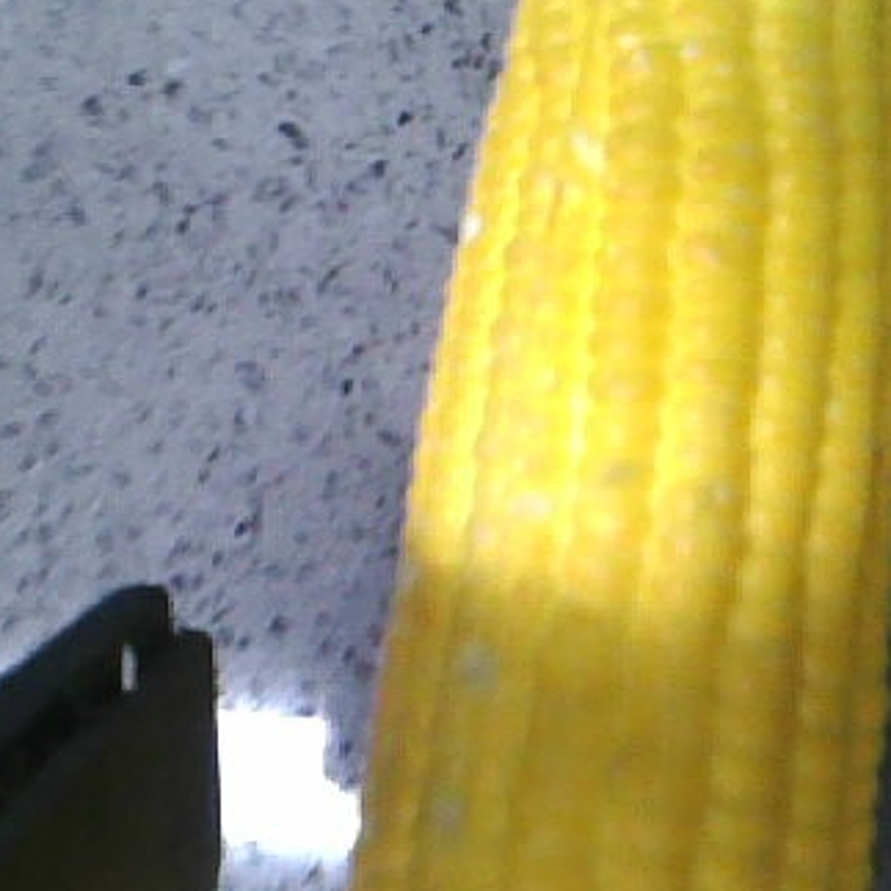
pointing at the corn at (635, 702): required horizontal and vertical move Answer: 2 mm left / 0 mm down
